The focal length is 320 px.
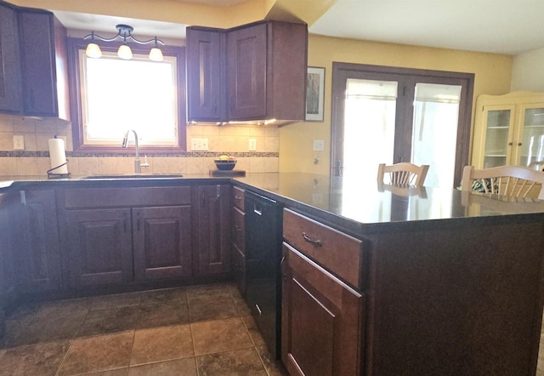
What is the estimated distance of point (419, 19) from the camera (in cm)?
285

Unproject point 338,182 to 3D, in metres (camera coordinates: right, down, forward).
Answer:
(0.41, -0.03, 1.99)

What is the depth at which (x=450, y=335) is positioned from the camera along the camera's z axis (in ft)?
3.04

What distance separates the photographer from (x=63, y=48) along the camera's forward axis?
256 cm

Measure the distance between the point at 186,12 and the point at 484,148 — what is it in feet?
11.4

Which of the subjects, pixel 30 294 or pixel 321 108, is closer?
pixel 30 294

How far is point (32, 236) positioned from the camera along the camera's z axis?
2160 millimetres

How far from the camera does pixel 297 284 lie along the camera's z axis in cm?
126

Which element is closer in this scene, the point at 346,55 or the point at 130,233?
the point at 130,233

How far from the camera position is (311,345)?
116 cm

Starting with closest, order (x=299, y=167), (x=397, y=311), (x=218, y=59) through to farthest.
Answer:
(x=397, y=311)
(x=218, y=59)
(x=299, y=167)

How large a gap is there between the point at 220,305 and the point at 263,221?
90 centimetres

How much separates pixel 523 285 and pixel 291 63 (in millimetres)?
2119

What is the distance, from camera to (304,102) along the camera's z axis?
2625 millimetres

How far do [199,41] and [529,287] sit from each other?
8.47ft

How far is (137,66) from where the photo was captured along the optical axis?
2799 millimetres

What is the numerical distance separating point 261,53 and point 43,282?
7.47ft

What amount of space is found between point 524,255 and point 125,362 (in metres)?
1.74

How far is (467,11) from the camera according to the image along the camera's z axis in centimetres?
269

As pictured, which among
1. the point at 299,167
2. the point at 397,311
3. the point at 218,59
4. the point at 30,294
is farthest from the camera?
the point at 299,167

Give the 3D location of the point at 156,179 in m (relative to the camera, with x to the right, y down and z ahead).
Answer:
(-0.83, -0.06, 2.31)

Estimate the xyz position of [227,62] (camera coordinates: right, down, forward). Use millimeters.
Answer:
(-371, -1042, 2680)

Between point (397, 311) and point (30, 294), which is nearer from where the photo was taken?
point (397, 311)
